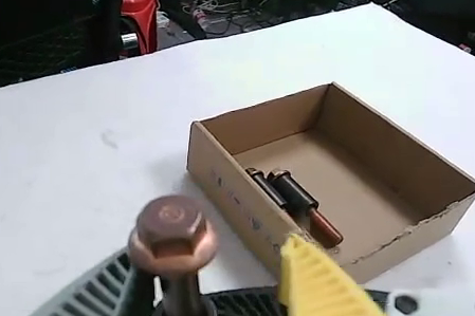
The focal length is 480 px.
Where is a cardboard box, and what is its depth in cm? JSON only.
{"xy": [390, 193], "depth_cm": 39.2}
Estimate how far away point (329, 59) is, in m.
0.573
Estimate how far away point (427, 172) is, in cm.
36.8
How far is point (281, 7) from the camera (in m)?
2.598
